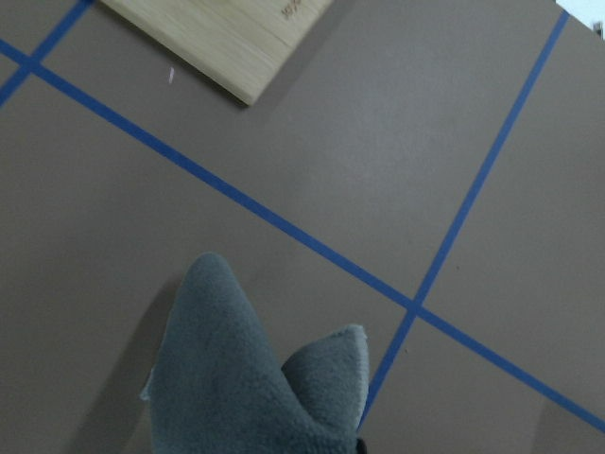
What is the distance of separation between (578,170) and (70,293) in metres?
0.507

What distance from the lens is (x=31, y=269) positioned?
1.099 ft

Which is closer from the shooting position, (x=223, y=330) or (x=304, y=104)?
(x=223, y=330)

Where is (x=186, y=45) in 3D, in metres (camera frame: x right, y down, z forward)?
(-0.100, -0.154, 0.375)

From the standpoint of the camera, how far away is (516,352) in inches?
16.53

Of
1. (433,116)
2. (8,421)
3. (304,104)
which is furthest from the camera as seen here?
(433,116)

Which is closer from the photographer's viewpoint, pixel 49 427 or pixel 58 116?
pixel 49 427

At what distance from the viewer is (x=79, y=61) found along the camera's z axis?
0.367 metres

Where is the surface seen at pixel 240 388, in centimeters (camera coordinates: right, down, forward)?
(-2.9, 7.4, 19.9)

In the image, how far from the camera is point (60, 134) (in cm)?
35.5

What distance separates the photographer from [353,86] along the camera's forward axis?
1.386 ft

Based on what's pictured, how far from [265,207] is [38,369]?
0.214 metres

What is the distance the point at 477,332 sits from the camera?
0.413 meters

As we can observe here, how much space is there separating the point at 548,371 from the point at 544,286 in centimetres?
8.2

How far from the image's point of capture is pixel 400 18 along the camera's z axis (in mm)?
447

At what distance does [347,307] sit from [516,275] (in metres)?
0.179

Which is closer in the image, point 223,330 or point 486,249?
point 223,330

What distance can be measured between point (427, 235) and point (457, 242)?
31 millimetres

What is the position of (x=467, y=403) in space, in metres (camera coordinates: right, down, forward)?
(0.150, 0.163, 0.400)

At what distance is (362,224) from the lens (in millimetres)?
403

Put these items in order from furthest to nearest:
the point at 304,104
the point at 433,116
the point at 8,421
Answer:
the point at 433,116, the point at 304,104, the point at 8,421

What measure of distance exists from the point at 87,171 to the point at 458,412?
15.11 inches

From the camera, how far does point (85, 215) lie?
1.148 feet
